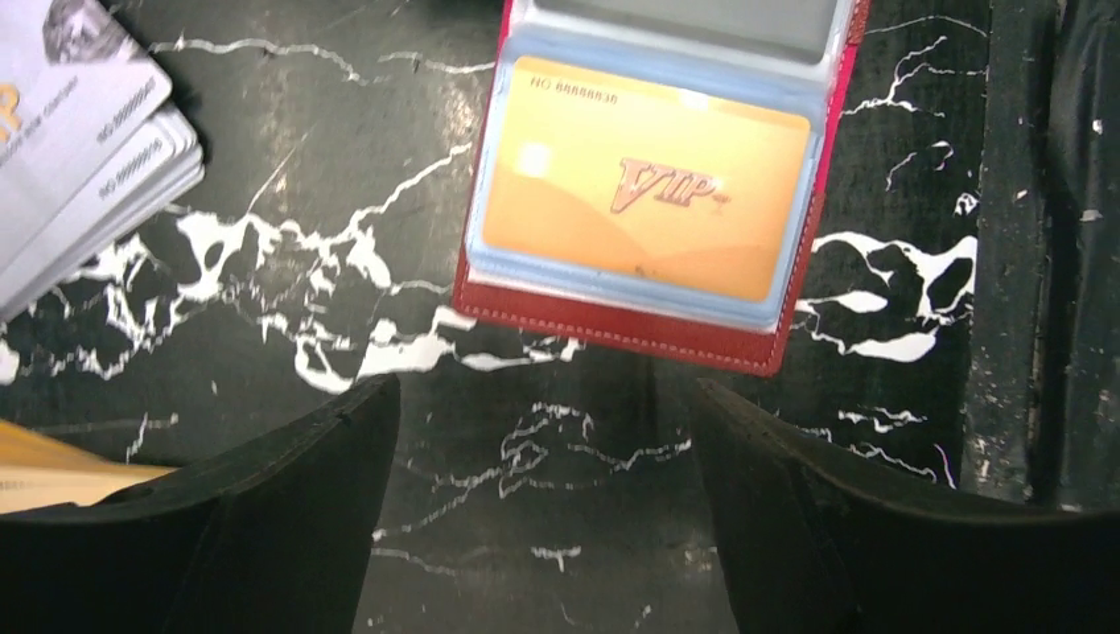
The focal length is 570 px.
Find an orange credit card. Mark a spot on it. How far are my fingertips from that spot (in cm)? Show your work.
Where the fingertips would meet: pixel (540, 390), depth ≈ 14.9 cm
Orange credit card: pixel (647, 171), depth ≈ 16.5 cm
Ahead = object depth − fingertip depth = 16.5 − 14.9 = 1.6 cm
Right of the fingertips ≈ 3.1 cm
Down from the fingertips ≈ -6.1 cm
Distance = √(ahead² + right² + down²) = √(1.6² + 3.1² + (-6.1)²) = 7.0 cm
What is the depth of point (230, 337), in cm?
18.4
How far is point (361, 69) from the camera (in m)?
0.174
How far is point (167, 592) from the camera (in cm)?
6.2
